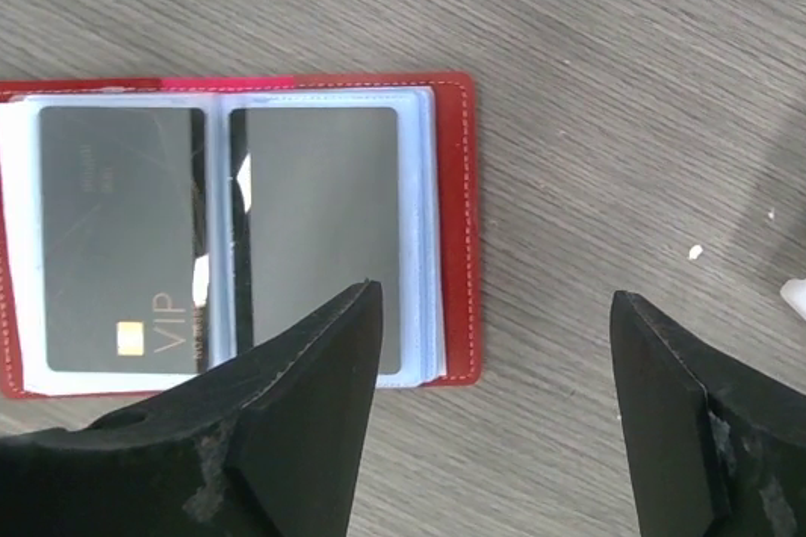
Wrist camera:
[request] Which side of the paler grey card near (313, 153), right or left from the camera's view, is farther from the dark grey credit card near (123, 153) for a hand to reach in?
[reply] right
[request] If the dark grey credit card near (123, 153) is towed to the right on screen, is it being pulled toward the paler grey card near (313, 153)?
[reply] yes
